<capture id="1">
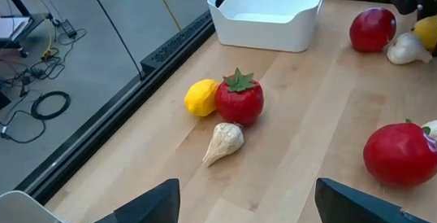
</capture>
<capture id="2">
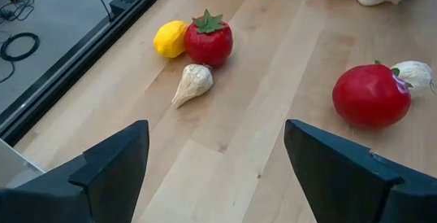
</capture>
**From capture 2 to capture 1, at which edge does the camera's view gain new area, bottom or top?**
top

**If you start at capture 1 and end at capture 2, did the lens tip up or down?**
down

